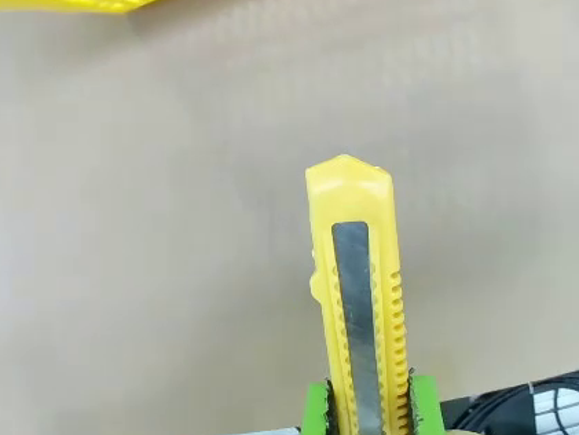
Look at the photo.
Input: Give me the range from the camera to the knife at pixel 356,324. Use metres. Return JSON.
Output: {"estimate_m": 0.124}
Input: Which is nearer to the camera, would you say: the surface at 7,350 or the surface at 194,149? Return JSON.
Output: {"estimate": "surface at 194,149"}
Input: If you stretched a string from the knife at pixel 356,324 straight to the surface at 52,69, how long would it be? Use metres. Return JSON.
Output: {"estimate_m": 0.357}
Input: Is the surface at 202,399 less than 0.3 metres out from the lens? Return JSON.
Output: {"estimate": false}
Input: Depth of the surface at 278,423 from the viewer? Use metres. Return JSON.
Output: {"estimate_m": 0.380}
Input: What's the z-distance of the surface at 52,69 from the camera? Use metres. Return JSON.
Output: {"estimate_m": 0.368}
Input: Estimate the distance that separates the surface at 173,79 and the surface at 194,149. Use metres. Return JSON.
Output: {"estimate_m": 0.054}
